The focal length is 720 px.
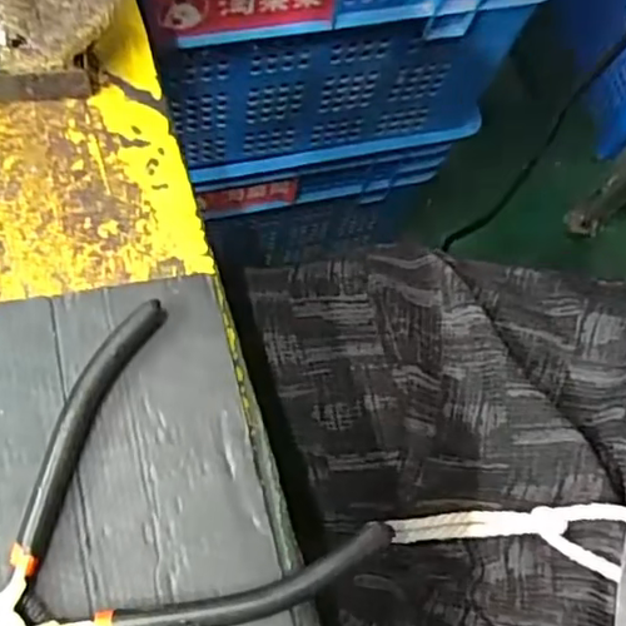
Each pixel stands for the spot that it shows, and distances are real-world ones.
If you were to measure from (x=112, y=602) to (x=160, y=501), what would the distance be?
0.04 meters

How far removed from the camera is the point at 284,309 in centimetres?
42.6

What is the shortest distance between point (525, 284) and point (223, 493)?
262mm

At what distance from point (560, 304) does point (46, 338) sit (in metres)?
0.29

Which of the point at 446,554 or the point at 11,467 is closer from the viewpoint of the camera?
the point at 11,467

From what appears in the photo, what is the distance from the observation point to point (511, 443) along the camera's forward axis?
37.8 cm

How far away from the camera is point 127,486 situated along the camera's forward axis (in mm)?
253

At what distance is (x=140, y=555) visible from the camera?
0.24 m

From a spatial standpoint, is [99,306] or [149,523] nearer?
[149,523]

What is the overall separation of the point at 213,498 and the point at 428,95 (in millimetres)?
628

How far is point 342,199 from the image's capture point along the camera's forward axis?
0.94 meters

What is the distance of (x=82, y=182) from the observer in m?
0.30

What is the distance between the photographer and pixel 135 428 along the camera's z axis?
0.854 ft

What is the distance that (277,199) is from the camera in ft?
2.95

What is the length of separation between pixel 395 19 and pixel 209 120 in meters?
0.20

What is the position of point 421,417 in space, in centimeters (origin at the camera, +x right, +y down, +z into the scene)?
(5.8, 5.7, 39.0)

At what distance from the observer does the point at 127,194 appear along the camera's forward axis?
0.992 ft

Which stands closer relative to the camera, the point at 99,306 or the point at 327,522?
the point at 99,306

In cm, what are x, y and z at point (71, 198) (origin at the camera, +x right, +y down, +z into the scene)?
(-10.0, -4.6, 29.9)

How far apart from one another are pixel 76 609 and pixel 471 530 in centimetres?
20.0

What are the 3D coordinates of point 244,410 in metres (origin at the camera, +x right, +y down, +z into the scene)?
(-0.026, 0.037, 0.272)

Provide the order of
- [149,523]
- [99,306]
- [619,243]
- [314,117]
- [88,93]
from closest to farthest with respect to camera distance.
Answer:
[149,523] < [99,306] < [88,93] < [314,117] < [619,243]

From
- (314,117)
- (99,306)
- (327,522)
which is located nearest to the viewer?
(99,306)
